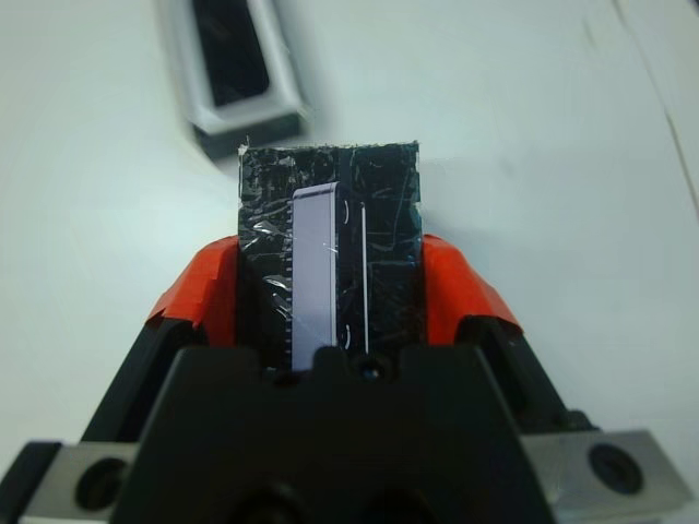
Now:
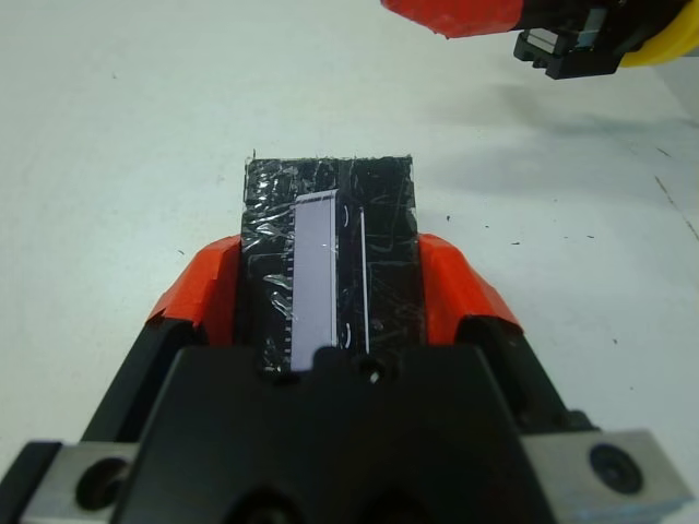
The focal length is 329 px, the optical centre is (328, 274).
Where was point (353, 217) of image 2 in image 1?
moved
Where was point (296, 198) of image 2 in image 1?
moved
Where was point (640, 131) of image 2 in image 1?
out of view
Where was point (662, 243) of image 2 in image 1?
out of view
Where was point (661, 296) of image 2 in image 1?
out of view
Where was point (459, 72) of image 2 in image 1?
out of view
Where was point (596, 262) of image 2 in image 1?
out of view
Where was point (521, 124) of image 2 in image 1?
out of view
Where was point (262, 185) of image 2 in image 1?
moved
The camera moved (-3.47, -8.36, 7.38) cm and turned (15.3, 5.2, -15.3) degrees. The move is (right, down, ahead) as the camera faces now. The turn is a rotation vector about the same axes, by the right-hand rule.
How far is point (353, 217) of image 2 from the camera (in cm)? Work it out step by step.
Match in image 1: it moved, so can't triangulate
Estimated depth: about 11.1 cm
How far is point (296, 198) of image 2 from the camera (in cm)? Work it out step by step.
Match in image 1: it moved, so can't triangulate
Estimated depth: about 11.5 cm
